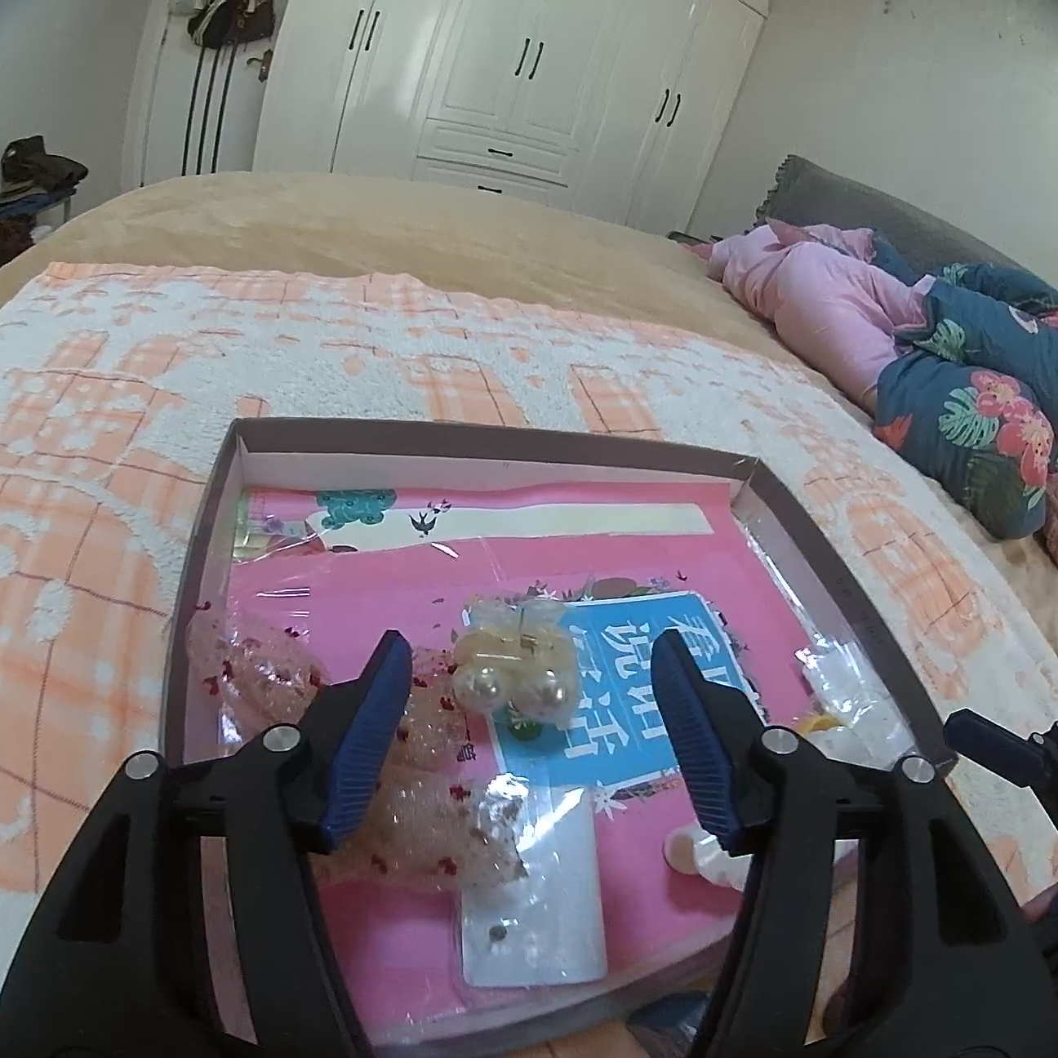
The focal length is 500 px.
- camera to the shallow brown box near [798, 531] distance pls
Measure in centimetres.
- 27.1 cm
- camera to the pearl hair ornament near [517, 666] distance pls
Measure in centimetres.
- 15.9 cm
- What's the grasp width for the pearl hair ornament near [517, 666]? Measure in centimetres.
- 4.2 cm
